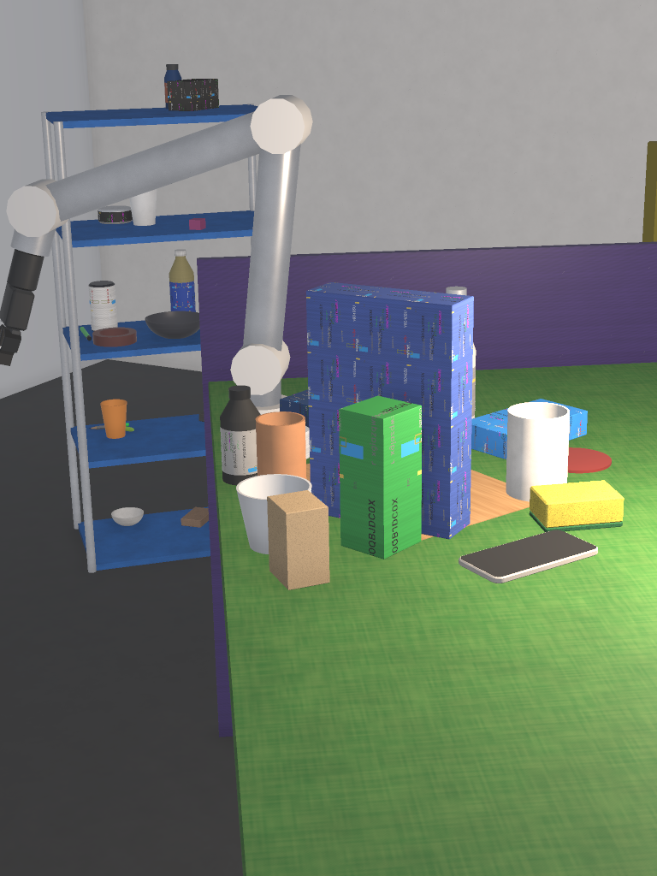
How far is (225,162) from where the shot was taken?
2025 millimetres

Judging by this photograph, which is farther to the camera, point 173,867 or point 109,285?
point 109,285

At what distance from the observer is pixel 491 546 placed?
5.418ft

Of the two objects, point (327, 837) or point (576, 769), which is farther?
point (576, 769)

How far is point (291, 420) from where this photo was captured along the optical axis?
6.016 ft

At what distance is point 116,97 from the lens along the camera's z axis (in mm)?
5041

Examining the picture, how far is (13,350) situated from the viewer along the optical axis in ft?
7.058

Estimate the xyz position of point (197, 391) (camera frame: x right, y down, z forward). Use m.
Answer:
(-0.477, -0.169, 4.938)

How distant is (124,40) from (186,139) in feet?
10.312

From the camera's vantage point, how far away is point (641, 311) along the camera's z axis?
2.435 meters

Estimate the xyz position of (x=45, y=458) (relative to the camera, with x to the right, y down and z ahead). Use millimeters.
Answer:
(-881, 63, 4237)

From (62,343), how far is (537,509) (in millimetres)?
2052

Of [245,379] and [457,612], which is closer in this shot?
[457,612]

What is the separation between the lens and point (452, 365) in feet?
5.270

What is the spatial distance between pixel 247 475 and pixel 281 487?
0.630 ft

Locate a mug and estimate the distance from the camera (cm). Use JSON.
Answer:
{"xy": [281, 444], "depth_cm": 178.2}

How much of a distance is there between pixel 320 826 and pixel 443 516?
62.8cm

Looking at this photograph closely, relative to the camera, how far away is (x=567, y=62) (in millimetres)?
4201
